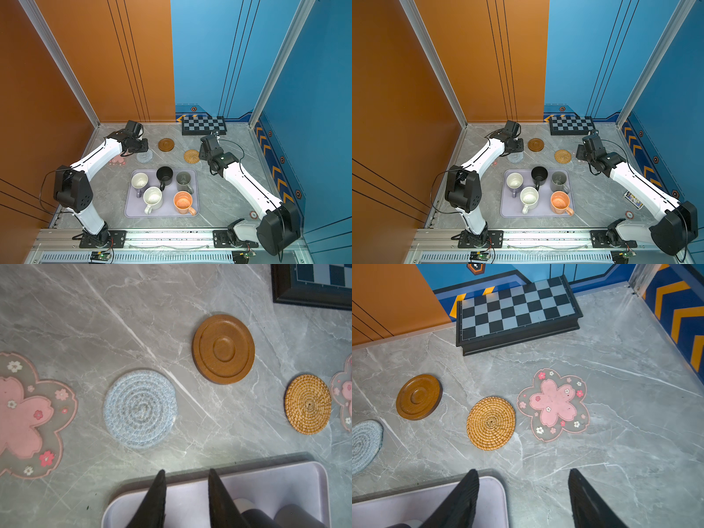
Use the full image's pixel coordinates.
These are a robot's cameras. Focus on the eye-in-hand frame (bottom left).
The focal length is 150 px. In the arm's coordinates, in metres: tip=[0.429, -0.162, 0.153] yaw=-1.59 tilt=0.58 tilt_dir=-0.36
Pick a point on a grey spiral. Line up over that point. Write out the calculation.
Grey spiral: pixel (140, 409)
Spot straight below the gripper: (166, 436)
Offset right in the picture ~ -0.039 m
Offset up in the picture ~ 0.039 m
Picture right, in the arm's axes = (cos(yaw), sin(yaw)) = (cos(-1.59), sin(-1.59)) = (-0.019, -1.000)
Picture up, in the arm's axes = (-sin(yaw), cos(yaw)) = (1.000, -0.019)
Move = offset right * picture right + offset up * picture up = -0.039 * (-0.019, -1.000) + 0.039 * (1.000, -0.019) = (0.040, 0.038) m
Target = tip + move = (0.429, -0.162) + (0.040, 0.038) = (0.469, -0.124) m
Length of the move = sqrt(0.040**2 + 0.038**2) = 0.055 m
Lined up before the move (within 0.02 m)? 0.055 >= 0.02, so no
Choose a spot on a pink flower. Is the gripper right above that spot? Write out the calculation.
Pink flower: pixel (15, 415)
Spot straight below the gripper: (166, 436)
Offset right in the picture ~ -0.193 m
Offset up in the picture ~ 0.033 m
Picture right, in the arm's axes = (cos(yaw), sin(yaw)) = (cos(-1.59), sin(-1.59)) = (-0.019, -1.000)
Picture up, in the arm's axes = (-sin(yaw), cos(yaw)) = (1.000, -0.019)
Move = offset right * picture right + offset up * picture up = -0.193 * (-0.019, -1.000) + 0.033 * (1.000, -0.019) = (0.037, 0.192) m
Target = tip + move = (0.429, -0.162) + (0.037, 0.192) = (0.466, 0.030) m
Length of the move = sqrt(0.037**2 + 0.192**2) = 0.196 m
Lined up (within 0.02 m)? 0.196 >= 0.02, so no
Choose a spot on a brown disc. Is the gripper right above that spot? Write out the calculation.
Brown disc: pixel (223, 349)
Spot straight below the gripper: (166, 436)
Offset right in the picture ~ 0.093 m
Offset up in the picture ~ 0.134 m
Picture right, in the arm's axes = (cos(yaw), sin(yaw)) = (cos(-1.59), sin(-1.59)) = (-0.019, -1.000)
Picture up, in the arm's axes = (-sin(yaw), cos(yaw)) = (1.000, -0.019)
Move = offset right * picture right + offset up * picture up = 0.093 * (-0.019, -1.000) + 0.134 * (1.000, -0.019) = (0.132, -0.096) m
Target = tip + move = (0.429, -0.162) + (0.132, -0.096) = (0.561, -0.258) m
Length of the move = sqrt(0.132**2 + (-0.096)**2) = 0.163 m
Lined up (within 0.02 m)? 0.163 >= 0.02, so no
